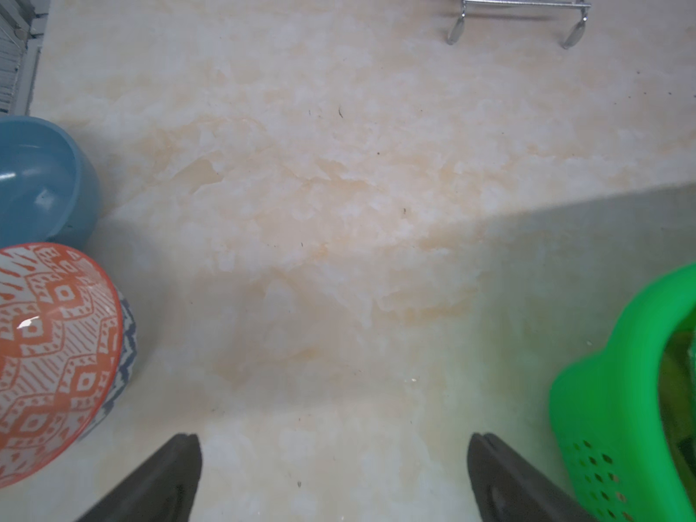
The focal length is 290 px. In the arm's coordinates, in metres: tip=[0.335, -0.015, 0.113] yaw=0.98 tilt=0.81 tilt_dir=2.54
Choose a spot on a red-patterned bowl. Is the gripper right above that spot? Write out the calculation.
Red-patterned bowl: at (9, 346)
Spot straight below the gripper: (323, 413)
Gap right in the picture ≈ -0.191 m
Gap up in the picture ≈ 0.038 m
Picture right, in the arm's axes = (cos(yaw), sin(yaw)) = (cos(0.98), sin(0.98)) = (0.557, 0.830)
Picture up, in the arm's axes = (-sin(yaw), cos(yaw)) = (-0.830, 0.557)
Move = gap right · picture right + gap up · picture up = -0.191 · (0.557, 0.830) + 0.038 · (-0.830, 0.557) = (-0.138, -0.137) m
New position = tip + move = (0.335, -0.015) + (-0.138, -0.137) = (0.197, -0.152) m
Distance to move = √((-0.138)² + (-0.137)²) = 0.194 m
Lined up (within 0.02 m)? 0.194 ≥ 0.02, so no
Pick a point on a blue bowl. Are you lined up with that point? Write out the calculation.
Blue bowl: at (3, 187)
Spot straight below the gripper: (323, 413)
Gap right in the picture ≈ -0.238 m
Gap up in the picture ≈ 0.147 m
Picture right, in the arm's axes = (cos(yaw), sin(yaw)) = (cos(0.98), sin(0.98)) = (0.557, 0.830)
Picture up, in the arm's axes = (-sin(yaw), cos(yaw)) = (-0.830, 0.557)
Move = gap right · picture right + gap up · picture up = -0.238 · (0.557, 0.830) + 0.147 · (-0.830, 0.557) = (-0.255, -0.116) m
New position = tip + move = (0.335, -0.015) + (-0.255, -0.116) = (0.080, -0.131) m
Distance to move = √((-0.255)² + (-0.116)²) = 0.280 m
Lined up (within 0.02 m)? 0.280 ≥ 0.02, so no
